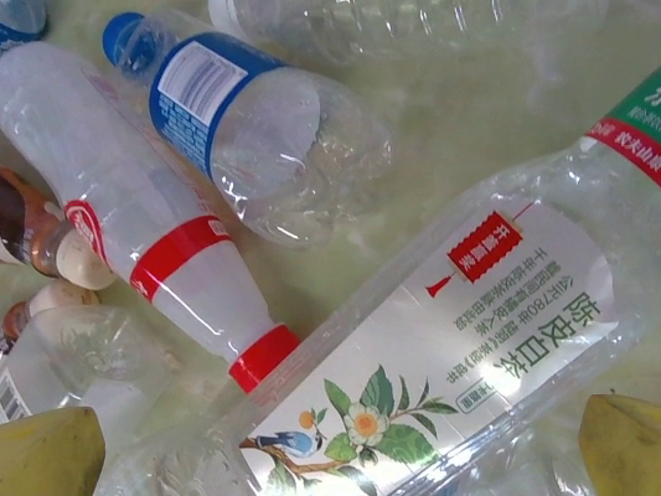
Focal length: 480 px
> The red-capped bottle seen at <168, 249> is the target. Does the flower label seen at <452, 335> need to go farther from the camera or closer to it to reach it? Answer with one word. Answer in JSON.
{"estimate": "farther"}
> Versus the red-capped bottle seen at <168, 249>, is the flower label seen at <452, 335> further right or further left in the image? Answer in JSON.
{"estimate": "right"}
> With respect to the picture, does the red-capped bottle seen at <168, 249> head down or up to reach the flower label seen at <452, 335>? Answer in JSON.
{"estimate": "down"}
